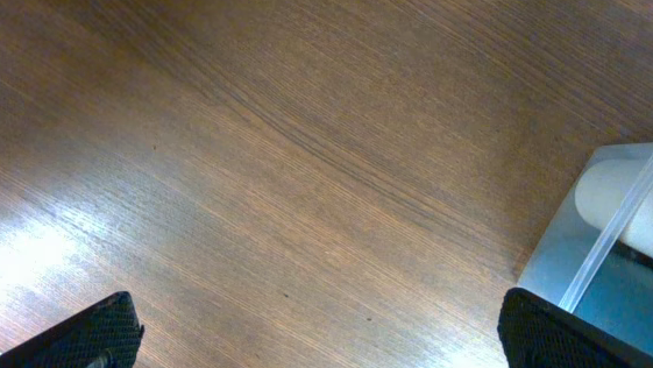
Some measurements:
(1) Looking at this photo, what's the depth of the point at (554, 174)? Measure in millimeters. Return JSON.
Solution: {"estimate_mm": 369}
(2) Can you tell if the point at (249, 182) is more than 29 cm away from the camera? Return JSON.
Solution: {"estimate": true}
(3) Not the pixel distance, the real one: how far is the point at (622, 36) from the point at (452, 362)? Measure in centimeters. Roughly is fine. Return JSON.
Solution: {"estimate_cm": 36}
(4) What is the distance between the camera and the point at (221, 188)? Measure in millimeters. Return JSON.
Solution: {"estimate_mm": 395}
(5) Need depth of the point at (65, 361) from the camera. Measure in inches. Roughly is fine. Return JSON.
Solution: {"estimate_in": 3}
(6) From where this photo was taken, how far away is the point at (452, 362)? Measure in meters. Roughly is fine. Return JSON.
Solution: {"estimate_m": 0.40}
